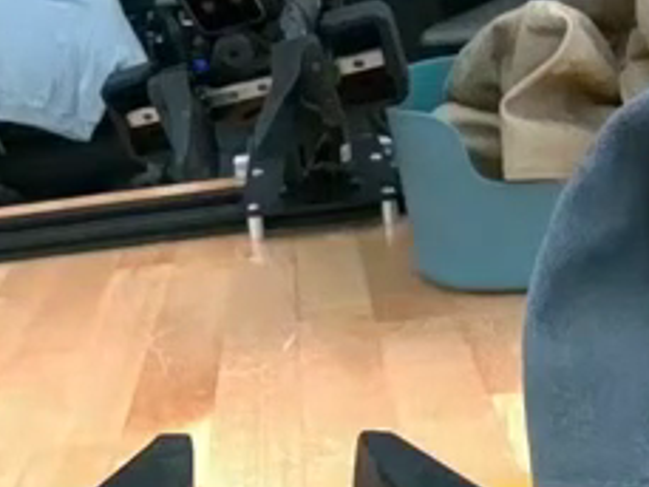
the spot at x=245, y=213 camera range ... 29.9 in
the spot at x=264, y=394 depth from viewpoint ... 19.5 in
spatial distance the spot at x=264, y=394 to the spot at x=245, y=213 ... 11.3 in
the spot at x=372, y=267–the spot at x=457, y=145 distance ... 5.5 in
measured depth of the spot at x=457, y=145 ... 21.5 in
the spot at x=372, y=267 z-depth ... 25.9 in
the spot at x=624, y=420 to the spot at x=568, y=75 dist ... 14.5 in
range to the spot at x=321, y=38 ... 21.8 in
